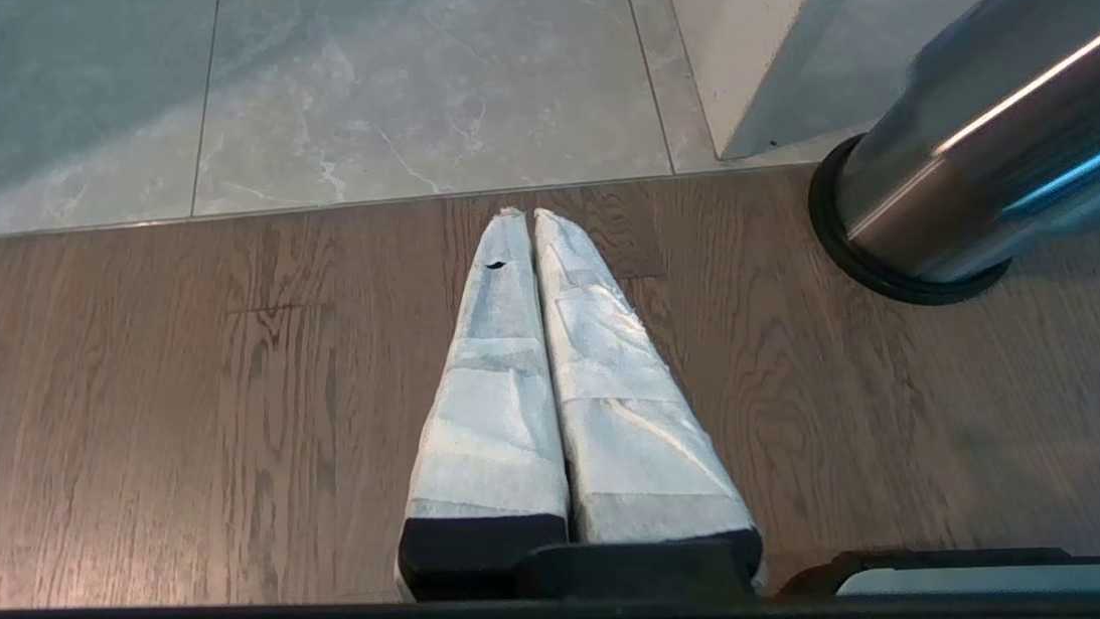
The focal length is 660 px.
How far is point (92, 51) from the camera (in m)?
0.94
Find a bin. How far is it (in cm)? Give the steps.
Location: (963, 165)
Edge pixels: (938, 34), (1086, 220)
Apparent span = sqrt((1086 - 938)**2 + (220 - 34)**2) = 238 px
Actual span ~ 20.7 cm
Distance from the camera = focal length * actual span / apparent span = 660 * 20.7 / 238 = 57.4 cm
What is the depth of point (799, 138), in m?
0.84
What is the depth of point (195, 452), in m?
0.70
